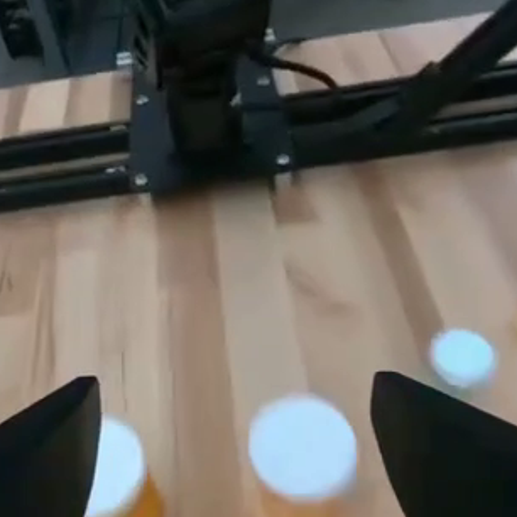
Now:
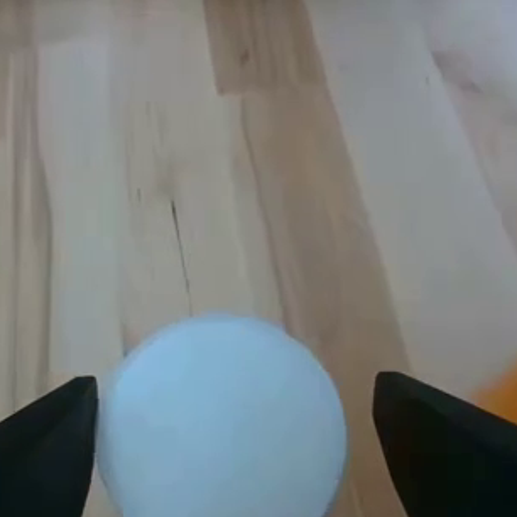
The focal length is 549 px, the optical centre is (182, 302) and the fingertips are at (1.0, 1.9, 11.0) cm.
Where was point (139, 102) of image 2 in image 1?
[112, 292]
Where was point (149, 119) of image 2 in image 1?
[116, 303]
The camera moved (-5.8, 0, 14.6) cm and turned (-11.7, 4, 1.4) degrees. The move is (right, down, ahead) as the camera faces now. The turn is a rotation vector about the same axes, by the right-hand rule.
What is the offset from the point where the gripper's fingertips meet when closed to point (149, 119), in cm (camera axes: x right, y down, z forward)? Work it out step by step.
Match in image 1: (116, 303)
Lens distortion: small
With the camera's turn undone = (116, 303) rotated by (11.7, -4, -1.4) degrees = (73, 191)
Parallax in x = 73 - 149 = -76 px
Pixels from centre = 73 - 182 = -109 px
Depth = (focal length * move right - pixels from centre * move ahead) / parallax = (549 * (-5.8) - (-109) * 14.6) / (-76) = (-3184.2 - (-1591.4)) / (-76) = -1592.8 / (-76) = 21.0 cm
Right of the camera = (x - centre x) * depth / focal length = (149 - 182) * 21.0 / 549 = -1.3 cm
Down from the camera = (y - centre y) * depth / focal length = (119 - 302) * 21.0 / 549 = -7.0 cm
Offset = (right, down, depth) - fingertips = (-1.3, -7.0, 21.0) - (1.0, 1.9, 11.0) = (-2.3, -8.9, 10.0) cm
If I closed now, would that point be between the fingertips? no
